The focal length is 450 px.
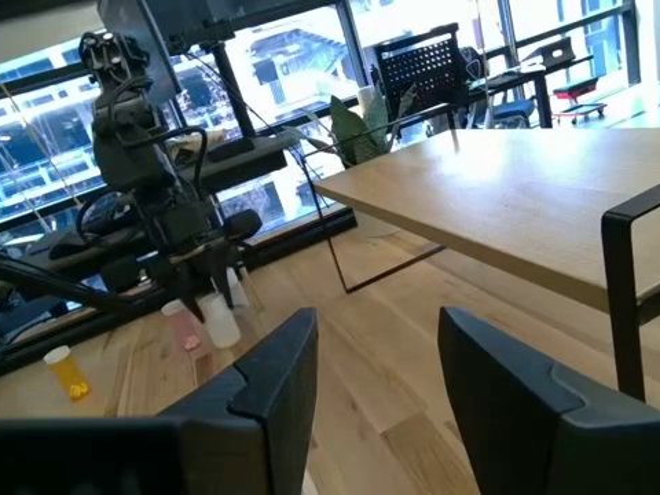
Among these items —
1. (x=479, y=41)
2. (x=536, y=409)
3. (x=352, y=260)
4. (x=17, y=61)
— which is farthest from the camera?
(x=479, y=41)

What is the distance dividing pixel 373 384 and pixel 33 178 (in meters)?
3.46

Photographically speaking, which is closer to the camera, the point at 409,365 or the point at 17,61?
the point at 409,365

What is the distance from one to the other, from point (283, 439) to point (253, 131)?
1.35m

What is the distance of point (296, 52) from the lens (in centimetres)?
324.5

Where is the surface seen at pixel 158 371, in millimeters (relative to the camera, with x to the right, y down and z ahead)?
(-205, 149, 539)

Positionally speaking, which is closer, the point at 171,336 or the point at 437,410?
the point at 437,410

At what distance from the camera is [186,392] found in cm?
47.8

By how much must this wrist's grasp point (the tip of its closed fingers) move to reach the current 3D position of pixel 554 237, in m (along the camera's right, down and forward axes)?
(0.099, -0.024, 0.110)

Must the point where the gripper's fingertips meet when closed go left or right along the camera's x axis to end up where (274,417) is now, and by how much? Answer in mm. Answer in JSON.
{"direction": "left", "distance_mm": 22}

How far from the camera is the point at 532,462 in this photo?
0.210 ft

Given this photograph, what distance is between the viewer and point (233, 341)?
1.799 ft

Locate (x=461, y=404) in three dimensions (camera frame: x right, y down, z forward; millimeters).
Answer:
(27, 32, 91)

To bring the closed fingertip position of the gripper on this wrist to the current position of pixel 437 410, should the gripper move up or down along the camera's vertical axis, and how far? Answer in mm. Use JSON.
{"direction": "down", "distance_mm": 108}

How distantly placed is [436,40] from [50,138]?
102.23 inches

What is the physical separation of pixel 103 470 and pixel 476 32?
3784 mm

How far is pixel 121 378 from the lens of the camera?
1.804 feet

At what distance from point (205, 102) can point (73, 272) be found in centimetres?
212.9

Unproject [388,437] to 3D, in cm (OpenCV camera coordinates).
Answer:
(4.5, 14.4, 33.5)

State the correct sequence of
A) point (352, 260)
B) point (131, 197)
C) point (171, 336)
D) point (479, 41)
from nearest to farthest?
point (131, 197) → point (171, 336) → point (352, 260) → point (479, 41)

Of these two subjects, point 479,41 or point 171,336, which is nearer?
point 171,336

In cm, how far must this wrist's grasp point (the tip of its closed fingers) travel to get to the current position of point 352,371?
33.0

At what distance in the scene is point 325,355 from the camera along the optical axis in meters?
0.46

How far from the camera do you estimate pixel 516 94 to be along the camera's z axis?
10.351 ft

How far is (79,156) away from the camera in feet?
10.29

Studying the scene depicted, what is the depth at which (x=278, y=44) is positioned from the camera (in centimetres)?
320.5

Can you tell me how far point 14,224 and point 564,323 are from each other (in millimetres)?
3670
